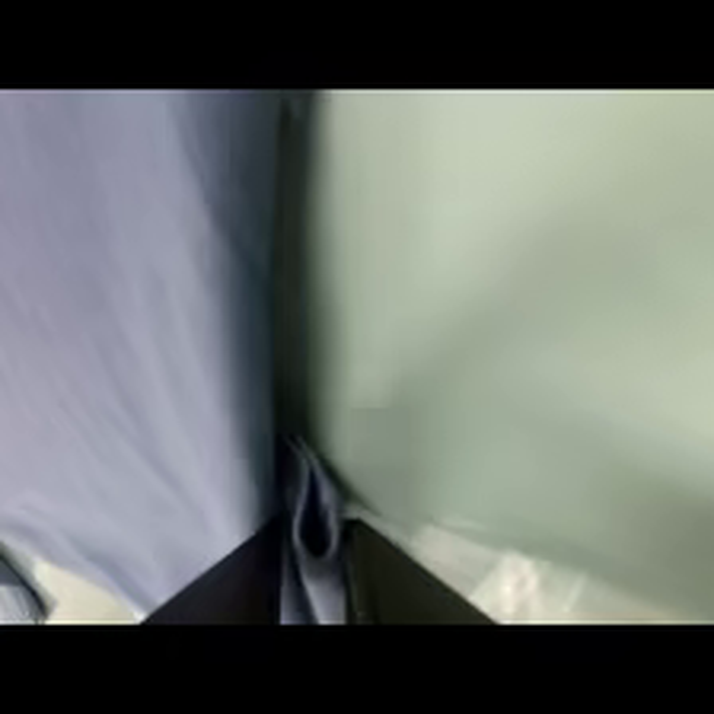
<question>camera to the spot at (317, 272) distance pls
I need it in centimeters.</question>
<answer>14.6 centimeters</answer>
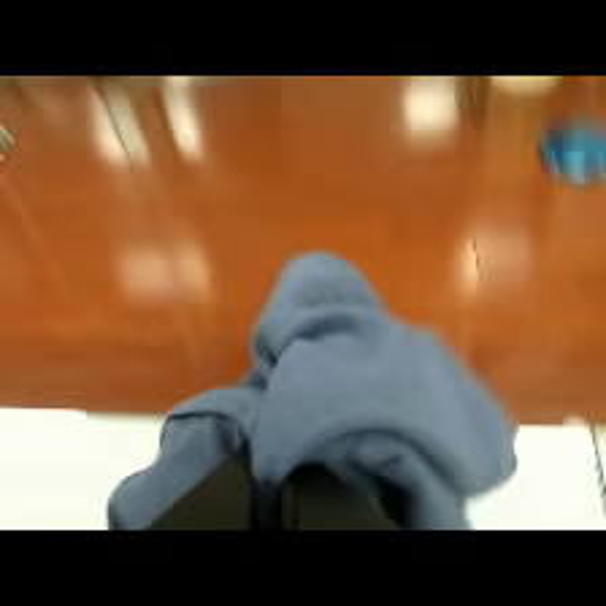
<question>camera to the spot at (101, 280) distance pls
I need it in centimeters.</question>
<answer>78.2 centimeters</answer>
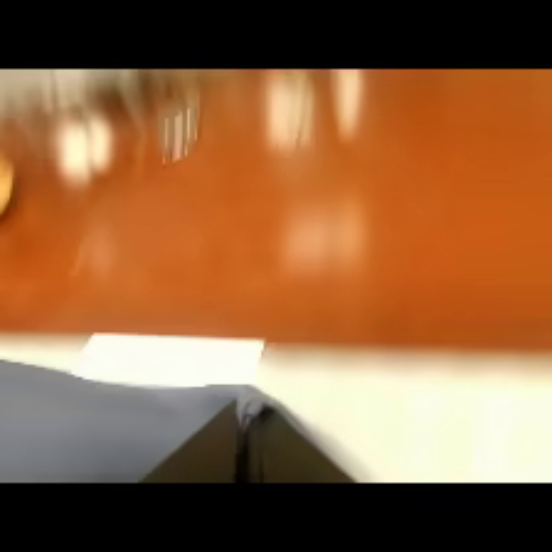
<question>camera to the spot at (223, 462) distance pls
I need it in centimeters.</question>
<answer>14.4 centimeters</answer>
